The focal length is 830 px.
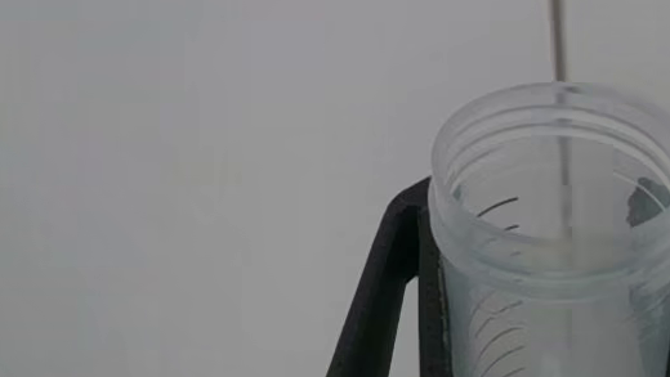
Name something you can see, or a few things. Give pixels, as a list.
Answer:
- blue-pigment tube [562,351]

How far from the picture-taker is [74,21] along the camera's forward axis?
0.276m

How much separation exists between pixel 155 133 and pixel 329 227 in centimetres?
6.9

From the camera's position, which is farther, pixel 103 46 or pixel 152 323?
pixel 152 323

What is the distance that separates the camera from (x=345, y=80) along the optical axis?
283 mm

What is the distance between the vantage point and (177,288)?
0.334 m

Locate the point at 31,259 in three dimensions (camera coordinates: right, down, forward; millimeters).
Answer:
(-109, 27, 329)

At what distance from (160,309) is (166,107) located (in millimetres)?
90

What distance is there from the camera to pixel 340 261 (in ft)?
1.067

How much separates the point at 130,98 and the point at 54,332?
0.112 meters

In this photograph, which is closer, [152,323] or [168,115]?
[168,115]

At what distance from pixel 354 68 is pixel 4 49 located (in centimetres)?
10.9

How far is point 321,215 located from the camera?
1.028ft

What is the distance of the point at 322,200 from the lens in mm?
310

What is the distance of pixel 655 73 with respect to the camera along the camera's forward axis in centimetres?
27.8

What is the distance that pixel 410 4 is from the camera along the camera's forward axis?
0.880 feet

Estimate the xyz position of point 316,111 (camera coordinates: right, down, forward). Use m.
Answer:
(-0.005, -0.026, 0.291)

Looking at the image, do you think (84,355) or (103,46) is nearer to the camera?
(103,46)
